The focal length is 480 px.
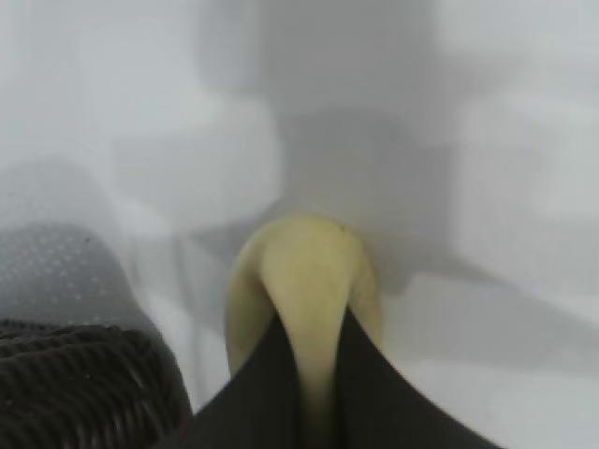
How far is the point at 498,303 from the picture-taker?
13.3cm

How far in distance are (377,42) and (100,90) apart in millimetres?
120

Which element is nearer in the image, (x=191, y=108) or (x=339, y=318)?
(x=339, y=318)

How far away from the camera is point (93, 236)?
21.2 cm

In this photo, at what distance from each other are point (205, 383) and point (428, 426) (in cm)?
13.7

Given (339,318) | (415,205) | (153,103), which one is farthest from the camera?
(153,103)

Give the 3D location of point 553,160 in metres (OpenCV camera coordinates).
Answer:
(0.063, -0.014, 0.122)

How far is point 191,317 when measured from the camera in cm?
18.8

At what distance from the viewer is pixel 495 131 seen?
0.127 metres

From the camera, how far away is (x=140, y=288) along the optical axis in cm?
20.0

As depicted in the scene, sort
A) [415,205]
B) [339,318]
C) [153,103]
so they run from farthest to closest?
[153,103] → [415,205] → [339,318]

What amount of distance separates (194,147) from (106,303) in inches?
3.37

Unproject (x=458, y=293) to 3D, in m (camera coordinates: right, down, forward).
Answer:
(0.044, 0.023, 0.138)

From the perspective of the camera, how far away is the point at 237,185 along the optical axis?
169mm

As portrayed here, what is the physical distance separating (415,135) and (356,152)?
18 millimetres

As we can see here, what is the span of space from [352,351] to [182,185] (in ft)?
0.364

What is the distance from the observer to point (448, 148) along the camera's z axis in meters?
0.133

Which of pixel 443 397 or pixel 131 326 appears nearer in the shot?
pixel 443 397

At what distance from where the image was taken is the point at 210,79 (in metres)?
0.169

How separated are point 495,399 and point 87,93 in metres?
0.189

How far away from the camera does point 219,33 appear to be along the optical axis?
165mm

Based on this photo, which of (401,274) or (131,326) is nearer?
(401,274)

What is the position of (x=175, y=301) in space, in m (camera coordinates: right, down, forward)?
(-0.050, 0.035, 0.191)
